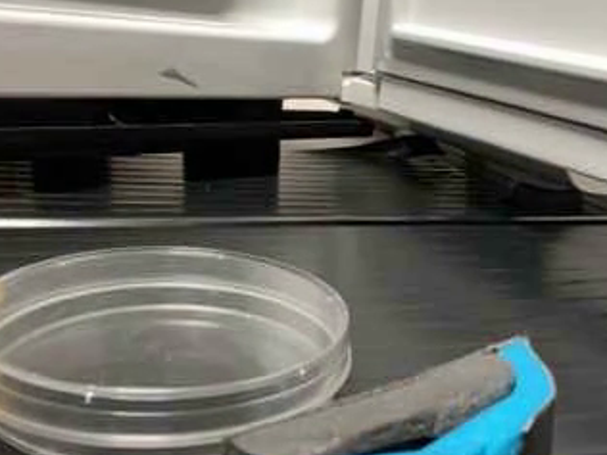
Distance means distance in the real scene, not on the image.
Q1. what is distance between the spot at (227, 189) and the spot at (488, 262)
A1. 0.146 m

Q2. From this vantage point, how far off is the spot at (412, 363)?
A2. 0.265 m

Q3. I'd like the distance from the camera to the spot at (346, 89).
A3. 0.512 m

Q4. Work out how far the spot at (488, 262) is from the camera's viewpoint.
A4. 0.365 m

